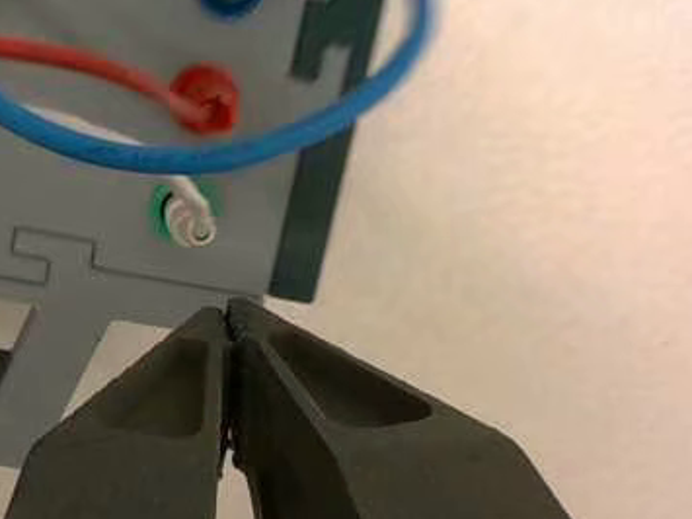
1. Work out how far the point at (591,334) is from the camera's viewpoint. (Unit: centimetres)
30cm
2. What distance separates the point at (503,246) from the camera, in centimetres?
28cm
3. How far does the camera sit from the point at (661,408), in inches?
12in
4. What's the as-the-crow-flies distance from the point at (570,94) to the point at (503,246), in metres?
0.05m
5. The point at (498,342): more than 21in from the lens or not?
no
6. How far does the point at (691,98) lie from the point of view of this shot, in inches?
11in
